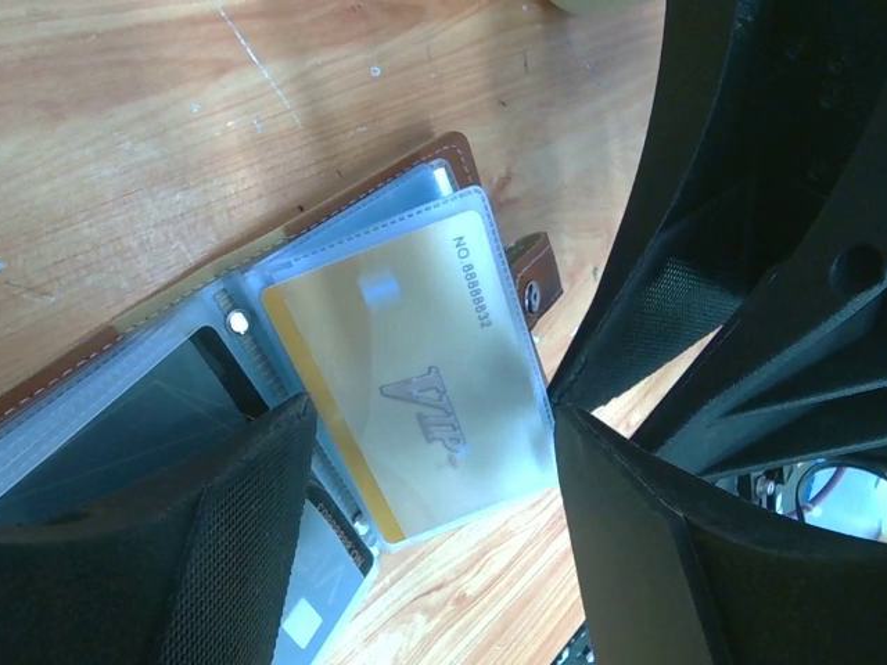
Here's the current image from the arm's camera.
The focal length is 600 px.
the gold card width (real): 0.054 m
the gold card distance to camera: 0.139 m
